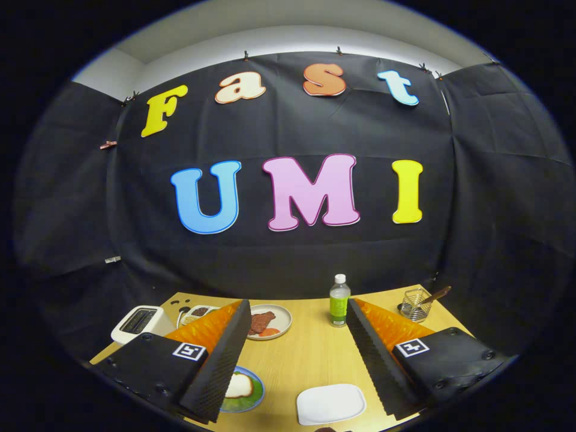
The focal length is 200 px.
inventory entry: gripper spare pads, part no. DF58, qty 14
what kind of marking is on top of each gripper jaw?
each one has a square black and white marker that looks like a printed tag.

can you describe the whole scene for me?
a gripper with two black and orange jaws is reaching over a light wooden table with plates of food, a bottle with a green label, a white dish and a clear container on it. behind the table hangs a black cloth with big colorful letters spelling "Fast UMI". the view is round and curved like it's from a fisheye lens.

How far from the camera would you say the point at pixel (312, 360) is, in millimeters?
378mm

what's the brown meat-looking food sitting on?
a round plate

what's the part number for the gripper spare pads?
DF58

